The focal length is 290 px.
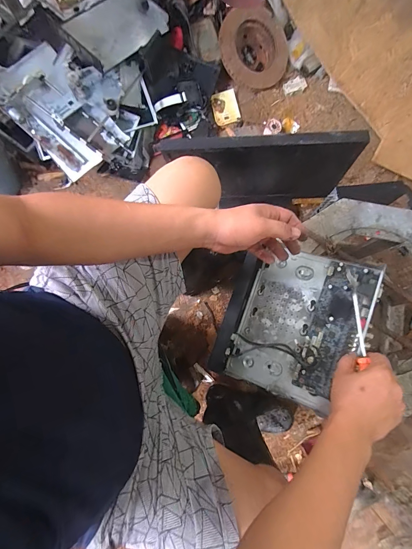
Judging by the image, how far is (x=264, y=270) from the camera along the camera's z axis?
54.5 centimetres

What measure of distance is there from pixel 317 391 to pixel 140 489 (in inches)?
11.70

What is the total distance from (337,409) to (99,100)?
0.975m

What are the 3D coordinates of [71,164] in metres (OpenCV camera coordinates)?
(-0.404, -0.332, 0.902)

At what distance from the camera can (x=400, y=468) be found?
613mm

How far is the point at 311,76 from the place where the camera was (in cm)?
101.6

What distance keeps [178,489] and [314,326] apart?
317mm

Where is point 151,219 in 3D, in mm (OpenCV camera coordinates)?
(-64, -65, 352)

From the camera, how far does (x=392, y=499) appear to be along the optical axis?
1.896ft

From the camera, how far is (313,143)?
595 mm

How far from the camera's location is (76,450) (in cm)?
28.3

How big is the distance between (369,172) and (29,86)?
1101 millimetres

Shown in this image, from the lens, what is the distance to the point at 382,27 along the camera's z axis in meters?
1.032

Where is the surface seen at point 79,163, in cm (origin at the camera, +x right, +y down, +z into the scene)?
(-37.9, -33.3, 90.2)

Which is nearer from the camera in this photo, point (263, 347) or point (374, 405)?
point (374, 405)

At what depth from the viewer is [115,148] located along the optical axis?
90.1cm

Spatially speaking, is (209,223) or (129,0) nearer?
(209,223)

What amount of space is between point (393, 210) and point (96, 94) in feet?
2.808

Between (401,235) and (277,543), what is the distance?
553 mm

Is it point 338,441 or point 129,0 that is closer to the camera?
point 338,441

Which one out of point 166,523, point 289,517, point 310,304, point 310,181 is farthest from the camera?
point 310,181

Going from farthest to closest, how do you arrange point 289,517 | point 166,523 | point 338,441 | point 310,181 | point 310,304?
point 310,181, point 310,304, point 166,523, point 338,441, point 289,517

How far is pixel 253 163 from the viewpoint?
0.687 meters
